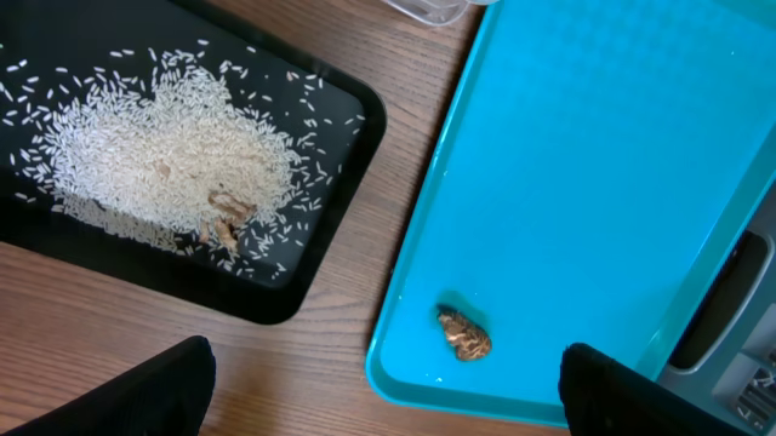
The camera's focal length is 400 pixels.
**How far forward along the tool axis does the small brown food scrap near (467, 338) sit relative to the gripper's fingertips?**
Still 18.1 cm.

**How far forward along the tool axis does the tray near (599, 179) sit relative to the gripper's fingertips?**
Still 24.4 cm.

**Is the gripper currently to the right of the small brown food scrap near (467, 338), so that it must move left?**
no

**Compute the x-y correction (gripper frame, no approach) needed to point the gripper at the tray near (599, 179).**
Shift 17.9 cm right and 4.5 cm down.

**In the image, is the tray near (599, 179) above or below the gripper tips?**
In the image, the tray near (599, 179) is above the gripper tips.

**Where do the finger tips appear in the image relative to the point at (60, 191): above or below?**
In the image, the finger tips are below the point at (60, 191).

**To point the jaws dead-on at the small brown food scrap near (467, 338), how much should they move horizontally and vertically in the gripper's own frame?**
You'd move 6.6 cm right and 16.3 cm down.

